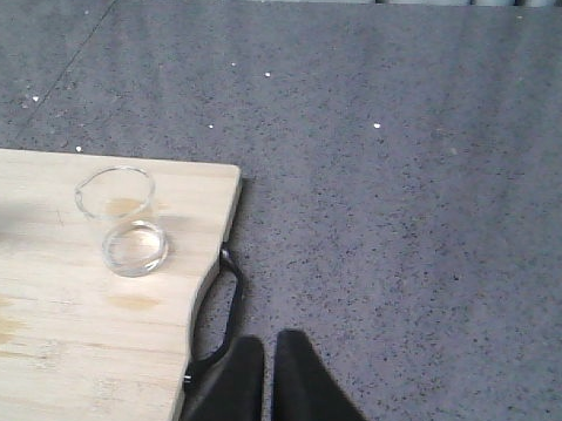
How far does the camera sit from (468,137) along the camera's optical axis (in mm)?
508

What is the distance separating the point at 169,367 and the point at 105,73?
0.374 metres

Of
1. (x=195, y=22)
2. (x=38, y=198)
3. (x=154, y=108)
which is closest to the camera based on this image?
(x=38, y=198)

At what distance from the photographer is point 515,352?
35.6 centimetres

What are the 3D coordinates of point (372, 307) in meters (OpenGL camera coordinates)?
(0.061, -0.065, -0.381)

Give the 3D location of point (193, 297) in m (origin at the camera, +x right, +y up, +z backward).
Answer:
(-0.057, -0.056, -0.370)

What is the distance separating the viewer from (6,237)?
41.4cm

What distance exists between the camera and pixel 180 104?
557 millimetres

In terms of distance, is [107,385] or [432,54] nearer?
[107,385]

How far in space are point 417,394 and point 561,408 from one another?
3.15 inches

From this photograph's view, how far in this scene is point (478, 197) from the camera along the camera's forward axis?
454 mm

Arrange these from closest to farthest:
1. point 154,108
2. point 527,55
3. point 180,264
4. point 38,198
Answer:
1. point 180,264
2. point 38,198
3. point 154,108
4. point 527,55

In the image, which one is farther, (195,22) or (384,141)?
(195,22)

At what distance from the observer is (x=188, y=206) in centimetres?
43.0

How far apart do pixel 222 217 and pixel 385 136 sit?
0.589 ft

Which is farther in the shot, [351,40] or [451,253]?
[351,40]

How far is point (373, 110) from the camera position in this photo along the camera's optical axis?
0.542 m

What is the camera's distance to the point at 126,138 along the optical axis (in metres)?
0.520

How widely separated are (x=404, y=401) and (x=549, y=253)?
0.534 feet

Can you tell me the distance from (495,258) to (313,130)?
19.7cm

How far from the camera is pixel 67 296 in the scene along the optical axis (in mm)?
373

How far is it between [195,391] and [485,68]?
43.6 centimetres

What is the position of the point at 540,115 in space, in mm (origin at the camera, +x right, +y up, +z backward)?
(236, 86, -529)
